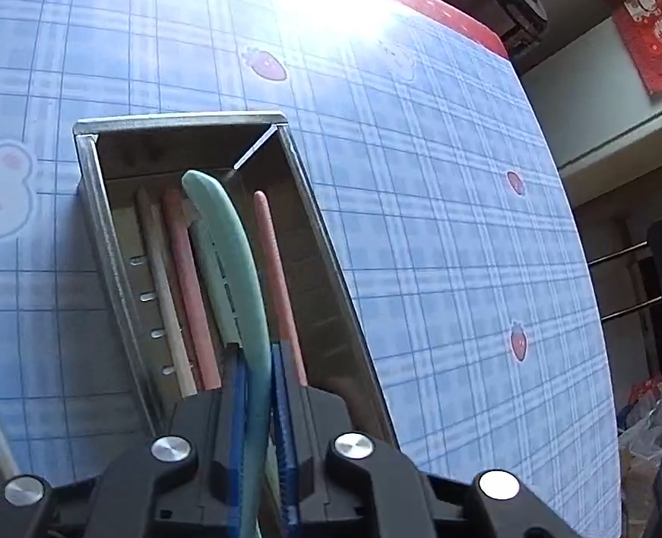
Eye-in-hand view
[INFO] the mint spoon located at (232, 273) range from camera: 0.12 metres.
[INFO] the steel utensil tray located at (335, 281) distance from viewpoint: 0.20 metres.
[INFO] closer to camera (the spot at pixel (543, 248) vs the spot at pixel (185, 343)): The spot at pixel (185, 343).
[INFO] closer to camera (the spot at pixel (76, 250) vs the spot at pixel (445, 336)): The spot at pixel (76, 250).
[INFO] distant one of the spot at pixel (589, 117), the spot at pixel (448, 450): The spot at pixel (589, 117).
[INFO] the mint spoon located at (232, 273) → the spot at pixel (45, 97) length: 0.15 metres.
